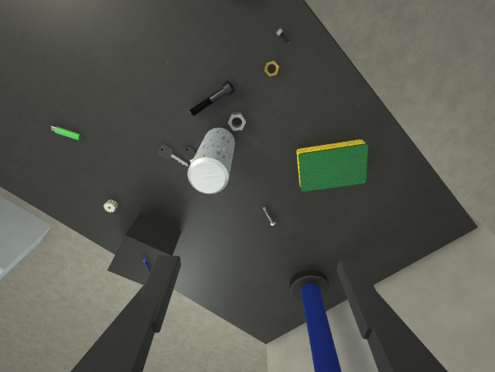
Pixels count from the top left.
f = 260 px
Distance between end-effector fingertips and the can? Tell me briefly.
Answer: The gap from the gripper tips to the can is around 21.2 centimeters.
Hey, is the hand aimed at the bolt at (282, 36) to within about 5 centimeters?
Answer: Nope.
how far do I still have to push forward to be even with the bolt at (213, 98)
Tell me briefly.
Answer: The gripper's remaining advance to be level with the bolt at (213, 98) is 32.0 centimeters.
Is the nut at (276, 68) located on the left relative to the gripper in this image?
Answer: Nope.
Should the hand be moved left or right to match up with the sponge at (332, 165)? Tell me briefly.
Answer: In this image, the sponge at (332, 165) sits on the gripper's right.
